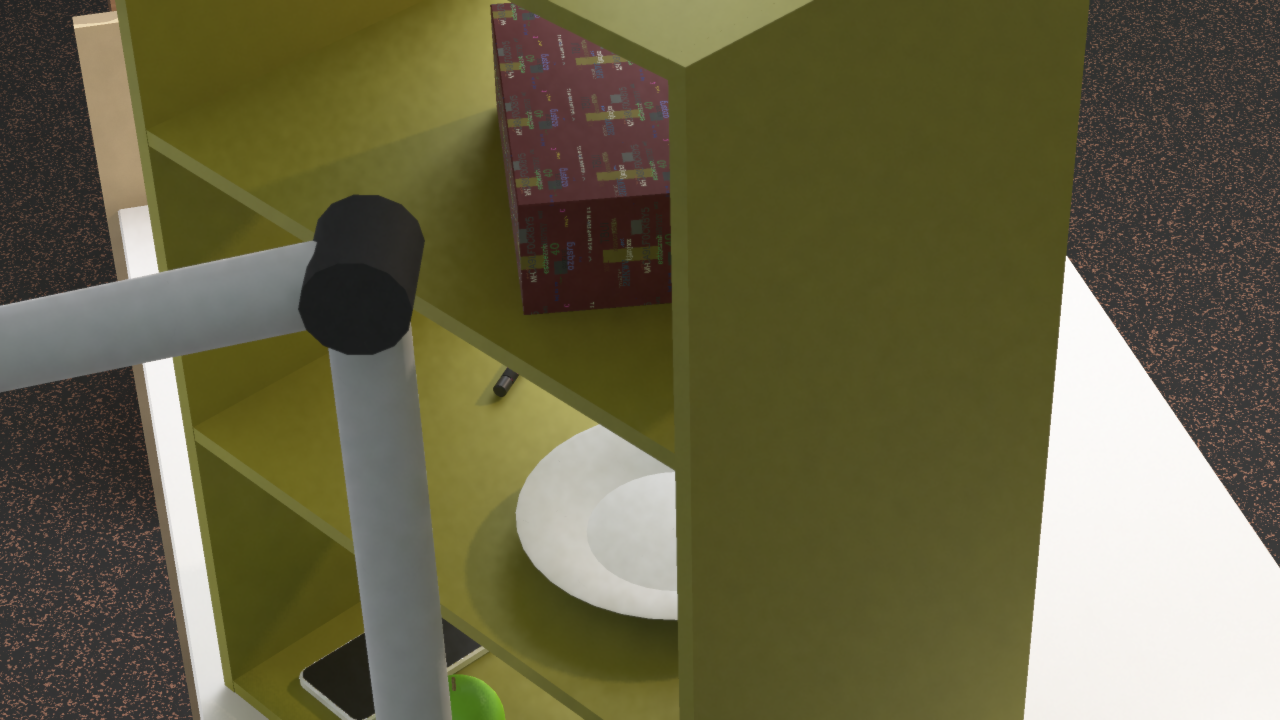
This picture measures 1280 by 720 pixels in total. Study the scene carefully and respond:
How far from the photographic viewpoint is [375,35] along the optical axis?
1581 millimetres

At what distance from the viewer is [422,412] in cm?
163.5

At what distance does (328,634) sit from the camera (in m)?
1.793

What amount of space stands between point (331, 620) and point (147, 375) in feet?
1.142

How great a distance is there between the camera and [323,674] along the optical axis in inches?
68.86

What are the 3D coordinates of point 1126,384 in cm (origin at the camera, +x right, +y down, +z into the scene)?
(37.6, 1.9, 201.7)

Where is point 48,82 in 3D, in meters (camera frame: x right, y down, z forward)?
(-0.905, -0.424, 3.991)

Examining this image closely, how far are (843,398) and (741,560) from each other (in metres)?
0.096

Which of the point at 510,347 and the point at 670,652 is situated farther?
the point at 670,652

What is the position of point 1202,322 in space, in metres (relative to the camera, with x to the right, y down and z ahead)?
(0.739, -0.049, 3.427)

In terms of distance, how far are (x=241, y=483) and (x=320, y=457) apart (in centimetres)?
10.3

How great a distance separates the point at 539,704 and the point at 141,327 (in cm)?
59.9

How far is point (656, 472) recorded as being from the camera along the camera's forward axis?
157.6 centimetres

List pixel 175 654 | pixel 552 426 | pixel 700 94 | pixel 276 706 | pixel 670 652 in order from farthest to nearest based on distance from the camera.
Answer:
pixel 175 654
pixel 276 706
pixel 552 426
pixel 670 652
pixel 700 94

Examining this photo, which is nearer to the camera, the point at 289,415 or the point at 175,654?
the point at 289,415

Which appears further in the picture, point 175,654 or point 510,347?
point 175,654

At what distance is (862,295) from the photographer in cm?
128.8

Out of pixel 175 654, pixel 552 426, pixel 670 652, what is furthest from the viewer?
pixel 175 654

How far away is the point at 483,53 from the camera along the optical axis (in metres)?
1.561

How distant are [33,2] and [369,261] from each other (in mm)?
3181

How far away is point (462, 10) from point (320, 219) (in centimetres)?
40.8

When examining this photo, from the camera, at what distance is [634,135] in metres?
1.354

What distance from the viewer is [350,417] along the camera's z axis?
4.078ft
